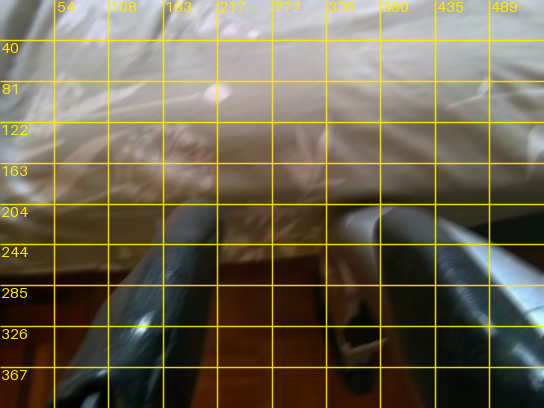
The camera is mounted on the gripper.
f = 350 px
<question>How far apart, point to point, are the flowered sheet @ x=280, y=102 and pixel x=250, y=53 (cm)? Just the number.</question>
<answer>5.7</answer>
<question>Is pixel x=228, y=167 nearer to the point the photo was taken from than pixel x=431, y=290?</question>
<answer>Nope.</answer>
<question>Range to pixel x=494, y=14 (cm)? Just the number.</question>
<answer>29.6</answer>
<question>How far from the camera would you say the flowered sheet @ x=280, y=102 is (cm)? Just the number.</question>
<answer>29.2</answer>
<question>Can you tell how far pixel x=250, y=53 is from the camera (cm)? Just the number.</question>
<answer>30.6</answer>
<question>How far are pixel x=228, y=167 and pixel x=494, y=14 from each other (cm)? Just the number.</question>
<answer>26.8</answer>
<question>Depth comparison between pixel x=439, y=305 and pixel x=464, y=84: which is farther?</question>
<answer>pixel x=464, y=84</answer>
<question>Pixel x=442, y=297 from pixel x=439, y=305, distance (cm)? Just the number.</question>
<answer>0.2</answer>
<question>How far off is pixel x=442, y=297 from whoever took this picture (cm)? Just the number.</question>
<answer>6.5</answer>
